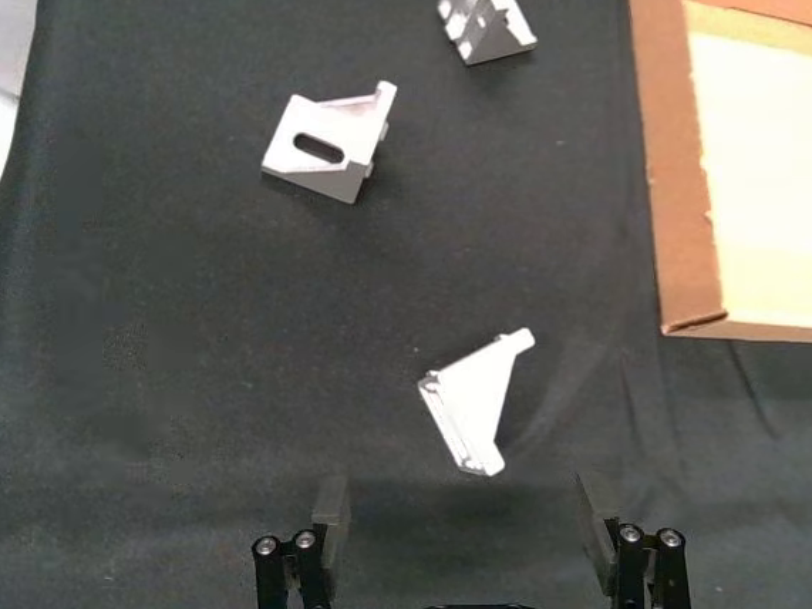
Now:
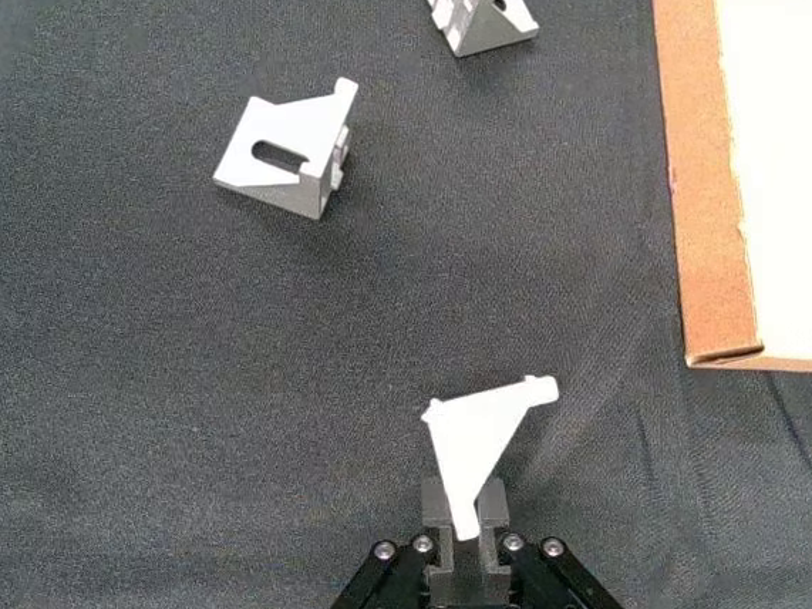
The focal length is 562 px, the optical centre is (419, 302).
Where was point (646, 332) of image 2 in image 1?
[629, 305]
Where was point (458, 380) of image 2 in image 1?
[473, 344]
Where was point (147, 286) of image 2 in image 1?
[203, 260]
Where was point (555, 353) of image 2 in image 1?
[553, 322]
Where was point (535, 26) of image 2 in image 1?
[534, 40]
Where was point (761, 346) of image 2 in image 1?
[725, 313]
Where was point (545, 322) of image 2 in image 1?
[545, 295]
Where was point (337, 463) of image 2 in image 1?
[372, 414]
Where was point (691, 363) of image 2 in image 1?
[667, 331]
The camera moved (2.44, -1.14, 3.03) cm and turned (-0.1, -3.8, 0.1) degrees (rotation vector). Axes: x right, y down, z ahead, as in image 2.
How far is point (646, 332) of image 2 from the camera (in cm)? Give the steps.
Match in image 1: (629, 305)
Lens distortion: small
Corrected for the turn = (629, 305) rotated by (0.1, 3.8, -0.1) degrees = (673, 304)
Disparity in y = 304 - 332 = -28 px
Pixels from centre = 304 - 302 = 2 px
Depth = (focal length * move down - pixels from centre * move ahead) / disparity = (562 * (-1.14) - 2 * 3.03) / (-28) = (-640.68 - 6.06) / (-28) = -646.74 / (-28) = 23.1 cm
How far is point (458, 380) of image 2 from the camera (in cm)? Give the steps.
Match in image 1: (473, 344)
Lens distortion: small
Corrected for the turn = (473, 344) rotated by (0.1, 3.8, -0.1) degrees = (511, 343)
Disparity in x = 511 - 458 = 53 px
Pixels from centre = 511 - 419 = 92 px
Depth = (focal length * move right - pixels from centre * move ahead) / disparity = (562 * 2.44 - 92 * 3.03) / 53 = (1371.28 - 278.76) / 53 = 1092.52 / 53 = 20.6 cm
